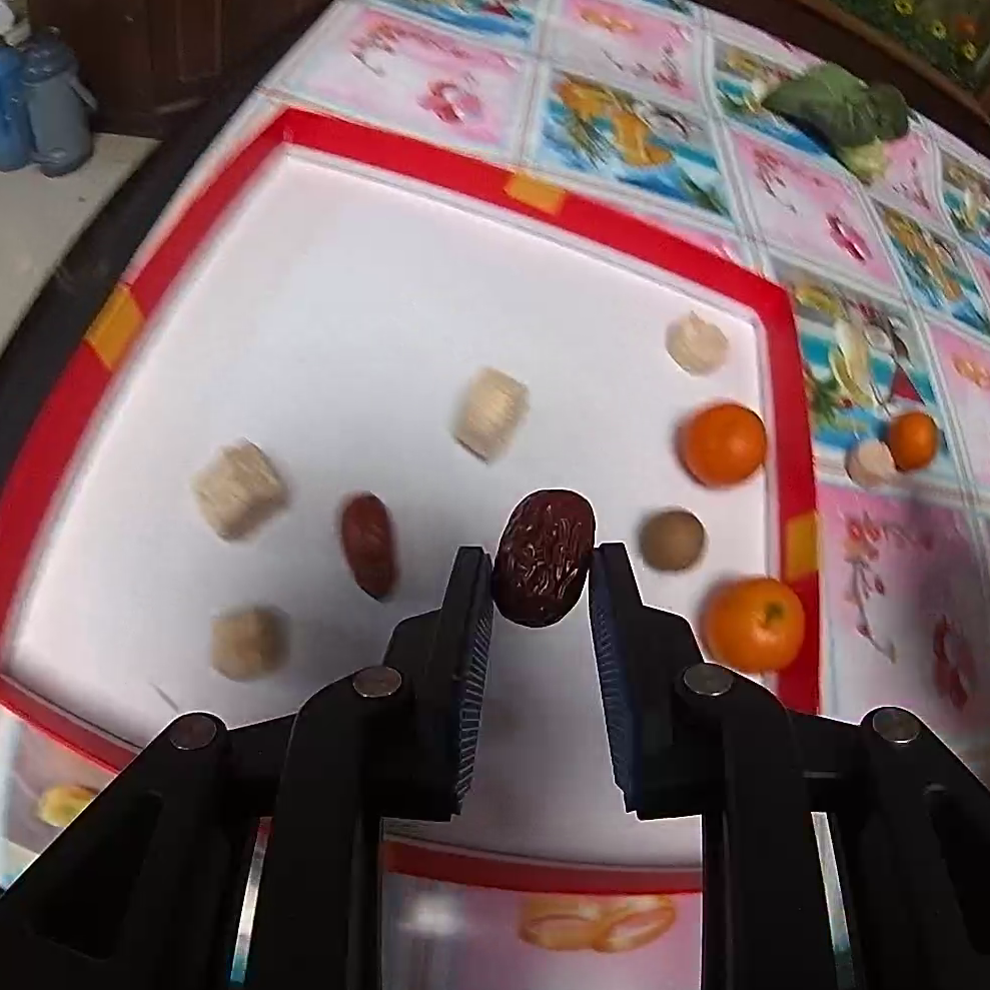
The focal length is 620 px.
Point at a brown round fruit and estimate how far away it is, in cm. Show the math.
Position in the image: (672, 541)
Edges: (638, 540), (707, 540)
Size in the image = 707 - 638 = 69 px
Actual size ≈ 2.4 cm
Distance from the camera = focal length × actual size / size in the image = 620 × 2.4 / 69 = 21.6 cm
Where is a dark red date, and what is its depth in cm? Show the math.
Position in the image: (544, 559)
Edges: (523, 626), (564, 489)
Size in the image = √((564 - 523)² + (626 - 489)²) = 143 px
Actual size ≈ 2.8 cm
Distance from the camera = focal length × actual size / size in the image = 620 × 2.8 / 143 = 12.1 cm
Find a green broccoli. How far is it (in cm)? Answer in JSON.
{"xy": [837, 108], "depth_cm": 44.3}
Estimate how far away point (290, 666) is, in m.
0.158
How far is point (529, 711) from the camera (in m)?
0.173
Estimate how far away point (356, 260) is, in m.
0.241
